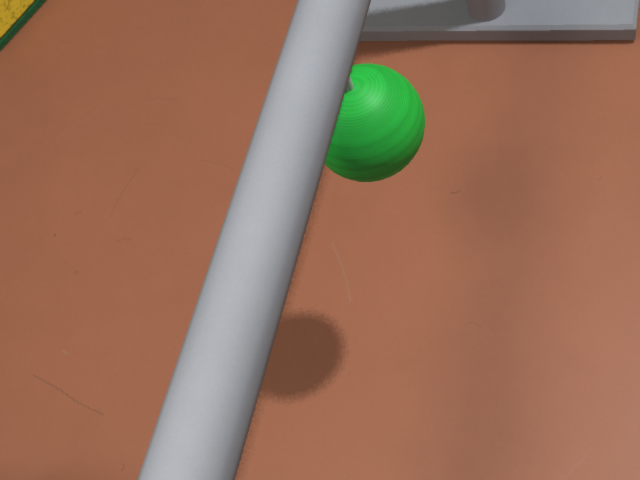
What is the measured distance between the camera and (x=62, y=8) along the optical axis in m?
0.601

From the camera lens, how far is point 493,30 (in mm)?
469

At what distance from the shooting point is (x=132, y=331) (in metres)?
0.448

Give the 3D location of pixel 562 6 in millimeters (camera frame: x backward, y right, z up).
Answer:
(-462, 132, 127)

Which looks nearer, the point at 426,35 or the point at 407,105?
the point at 407,105

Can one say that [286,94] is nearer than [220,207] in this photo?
Yes

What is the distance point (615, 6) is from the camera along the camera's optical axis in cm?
45.2

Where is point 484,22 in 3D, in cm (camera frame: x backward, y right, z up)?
(-47.1, 9.2, 12.1)

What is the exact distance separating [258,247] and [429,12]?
0.321 meters

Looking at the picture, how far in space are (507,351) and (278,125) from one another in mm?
208

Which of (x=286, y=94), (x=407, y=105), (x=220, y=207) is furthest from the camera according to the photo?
(x=220, y=207)

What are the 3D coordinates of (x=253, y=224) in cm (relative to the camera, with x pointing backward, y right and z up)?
(-20.7, -1.6, 0.4)

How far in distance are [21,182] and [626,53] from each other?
1.187ft

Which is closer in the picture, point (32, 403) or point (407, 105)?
point (407, 105)

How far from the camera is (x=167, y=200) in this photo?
48.6 cm

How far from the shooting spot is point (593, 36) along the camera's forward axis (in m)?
0.455

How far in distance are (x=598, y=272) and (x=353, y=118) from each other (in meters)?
0.180

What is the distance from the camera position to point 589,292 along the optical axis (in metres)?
0.390

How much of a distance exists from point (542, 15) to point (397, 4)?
85 mm

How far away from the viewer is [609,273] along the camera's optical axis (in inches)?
15.41

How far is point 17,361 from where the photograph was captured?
18.07 inches

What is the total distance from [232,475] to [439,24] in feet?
1.150

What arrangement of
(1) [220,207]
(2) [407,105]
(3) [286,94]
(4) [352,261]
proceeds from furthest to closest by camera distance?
(1) [220,207] → (4) [352,261] → (2) [407,105] → (3) [286,94]
